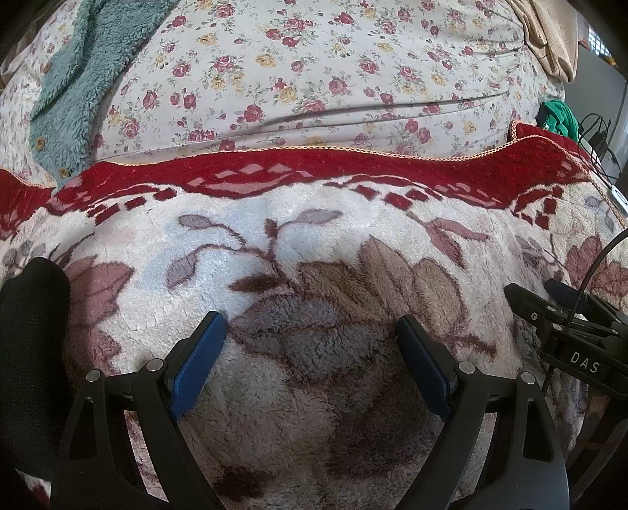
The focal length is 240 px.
Q1. Find a fuzzy cream blanket and give the pixel.
A1. (314, 243)

Q2. How much greater is the camera distance to the point at (203, 84) than to the point at (280, 415)? [inches] Just the number.
A2. 6.0

Q3. What distance is there between the point at (195, 448) and the point at (199, 377)? [inches] Just the number.
A3. 1.4

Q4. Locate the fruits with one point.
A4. not in view

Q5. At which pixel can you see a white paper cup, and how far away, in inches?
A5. not in view

